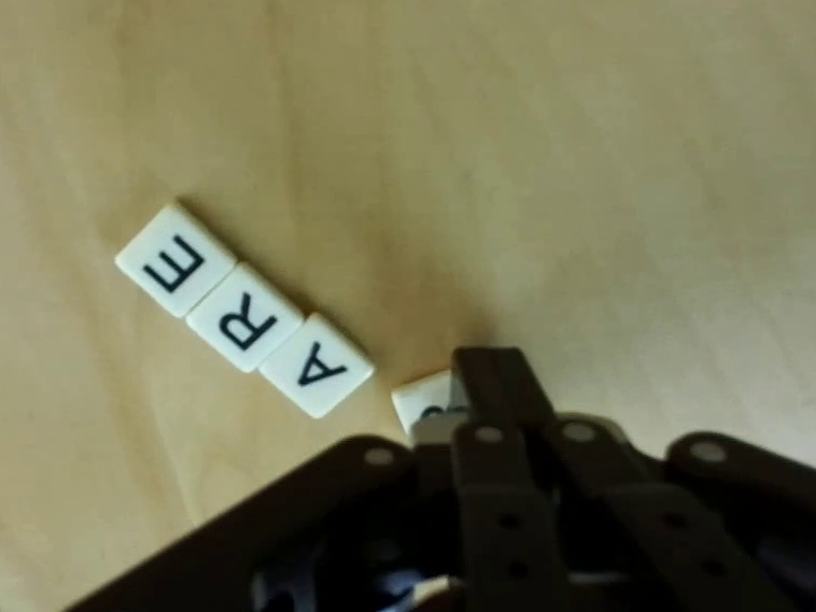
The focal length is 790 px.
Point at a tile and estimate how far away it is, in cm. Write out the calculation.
Location: (176, 258)
Edges: (144, 229), (208, 293)
Size in pixels = √((208 − 144)² + (293 − 229)²) = 91 px
Real size ≈ 1.8 cm
Distance from the camera = focal length × real size ÷ size in pixels = 790 × 1.8 ÷ 91 = 15.6 cm
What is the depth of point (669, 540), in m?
0.09
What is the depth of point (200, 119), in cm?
15.2
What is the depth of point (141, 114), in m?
0.15
